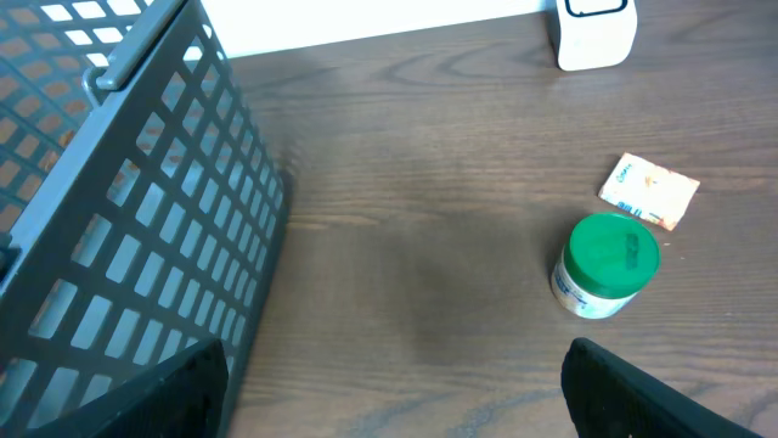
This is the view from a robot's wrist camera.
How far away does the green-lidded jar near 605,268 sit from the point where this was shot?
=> 0.296 m
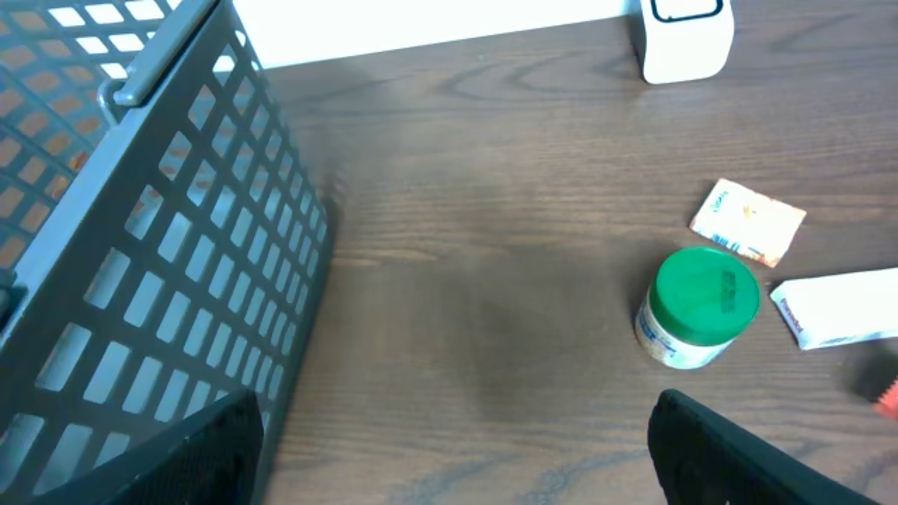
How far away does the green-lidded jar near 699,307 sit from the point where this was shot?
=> 0.304 m
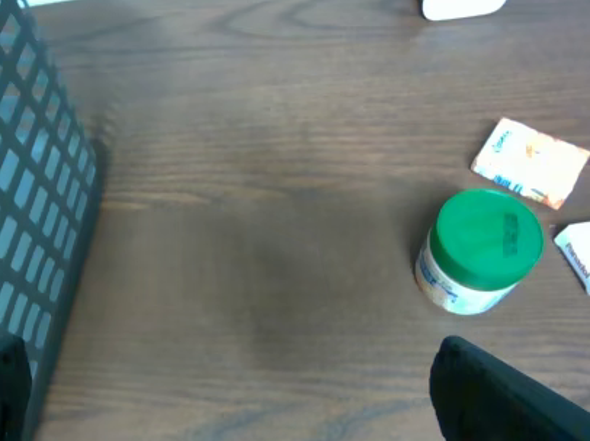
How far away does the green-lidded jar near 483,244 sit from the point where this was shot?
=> 0.307 m
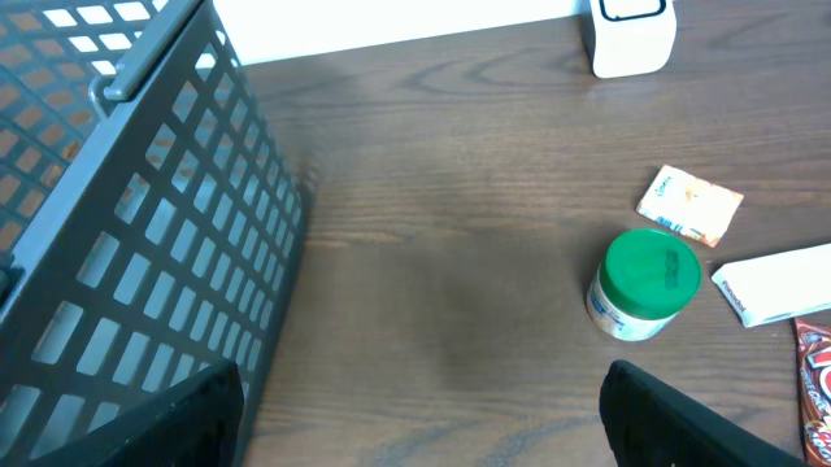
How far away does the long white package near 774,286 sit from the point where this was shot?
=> 0.345 m
